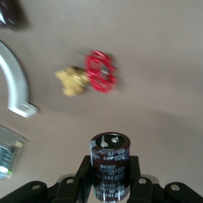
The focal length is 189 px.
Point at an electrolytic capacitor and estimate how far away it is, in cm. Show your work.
Location: (110, 165)
Edges: (92, 167), (129, 167)
Size in the image = 129 - 92 = 37 px
True size ~ 2.8 cm
Depth = focal length * true size / size in the image = 189 * 2.8 / 37 = 14.3 cm
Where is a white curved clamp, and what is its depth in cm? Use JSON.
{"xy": [12, 78], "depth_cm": 25.0}
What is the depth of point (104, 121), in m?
0.28
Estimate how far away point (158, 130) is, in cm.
28.2
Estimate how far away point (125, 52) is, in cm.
24.6
